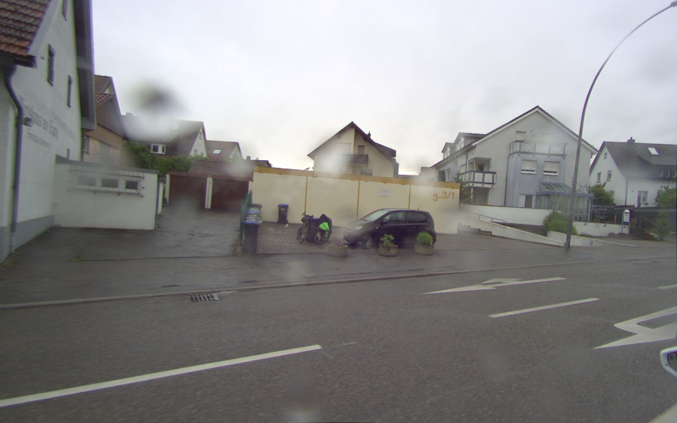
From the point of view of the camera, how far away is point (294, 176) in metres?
19.7

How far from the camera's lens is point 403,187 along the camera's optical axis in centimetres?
2028

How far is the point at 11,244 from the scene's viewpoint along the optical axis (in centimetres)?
823

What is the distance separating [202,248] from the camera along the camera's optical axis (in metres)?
10.7

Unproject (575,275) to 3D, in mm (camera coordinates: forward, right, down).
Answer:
(9135, 6183, 1566)

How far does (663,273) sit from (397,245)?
7895mm

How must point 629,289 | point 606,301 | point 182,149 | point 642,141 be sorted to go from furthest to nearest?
point 642,141 → point 182,149 → point 629,289 → point 606,301

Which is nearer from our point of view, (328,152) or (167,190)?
(167,190)

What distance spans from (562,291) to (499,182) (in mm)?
26831

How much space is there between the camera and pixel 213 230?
14.5 metres

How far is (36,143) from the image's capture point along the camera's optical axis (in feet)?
32.5

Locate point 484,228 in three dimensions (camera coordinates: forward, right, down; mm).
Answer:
(23627, 9765, 918)

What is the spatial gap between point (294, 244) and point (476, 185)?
24918 millimetres

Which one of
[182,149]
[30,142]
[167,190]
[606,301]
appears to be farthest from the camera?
[182,149]

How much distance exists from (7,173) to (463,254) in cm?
1283

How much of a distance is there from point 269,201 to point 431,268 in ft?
39.7

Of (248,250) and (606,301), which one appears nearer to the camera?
(606,301)

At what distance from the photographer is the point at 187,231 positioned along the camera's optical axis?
1346cm

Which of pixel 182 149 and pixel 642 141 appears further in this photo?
pixel 642 141

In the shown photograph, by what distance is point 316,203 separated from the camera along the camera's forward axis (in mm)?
19794

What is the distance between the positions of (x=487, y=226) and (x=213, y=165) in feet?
77.1

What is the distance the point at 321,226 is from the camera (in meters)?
12.9

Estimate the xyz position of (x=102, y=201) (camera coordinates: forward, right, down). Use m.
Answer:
(12.58, -8.66, -0.42)
